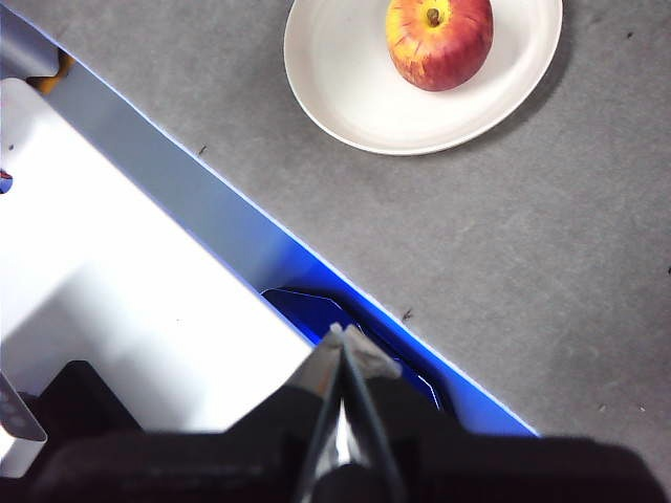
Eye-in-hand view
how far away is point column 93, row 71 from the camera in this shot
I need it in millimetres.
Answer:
443 mm
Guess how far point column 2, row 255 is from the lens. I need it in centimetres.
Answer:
42.1 cm
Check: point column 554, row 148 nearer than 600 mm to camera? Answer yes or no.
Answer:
yes
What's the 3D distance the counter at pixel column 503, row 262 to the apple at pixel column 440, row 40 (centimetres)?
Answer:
14.8 cm
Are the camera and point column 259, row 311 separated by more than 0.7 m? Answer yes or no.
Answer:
no
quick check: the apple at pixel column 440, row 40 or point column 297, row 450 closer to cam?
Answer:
point column 297, row 450
